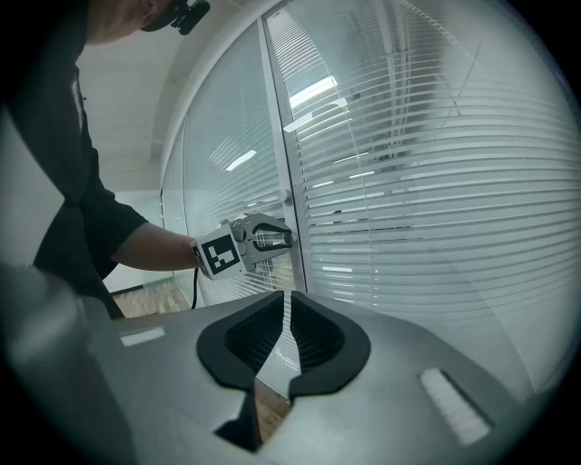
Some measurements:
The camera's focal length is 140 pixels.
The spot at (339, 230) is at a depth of 26 centimetres.
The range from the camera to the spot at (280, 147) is 31 centimetres.
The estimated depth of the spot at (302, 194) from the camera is 30 centimetres.
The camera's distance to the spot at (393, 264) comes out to 21 centimetres.
